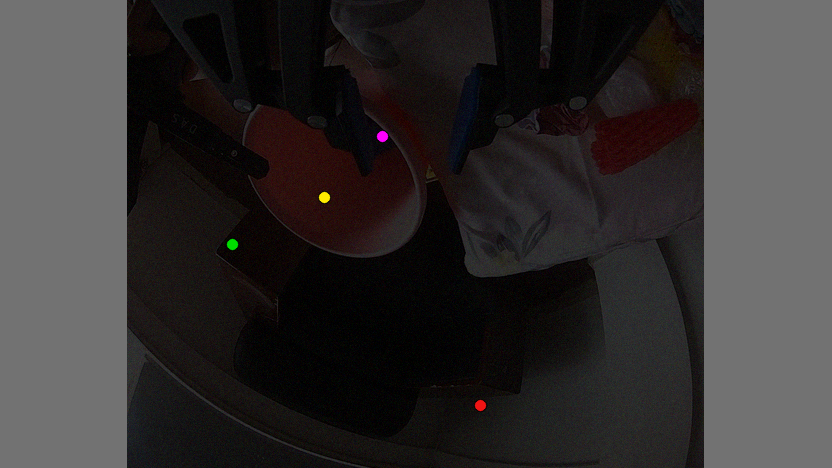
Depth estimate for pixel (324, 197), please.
I'd say 35.6 cm.

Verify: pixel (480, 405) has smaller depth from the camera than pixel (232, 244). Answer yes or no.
No

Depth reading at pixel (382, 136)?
The depth is 42.1 cm.

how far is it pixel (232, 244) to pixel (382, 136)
Around 39.1 cm.

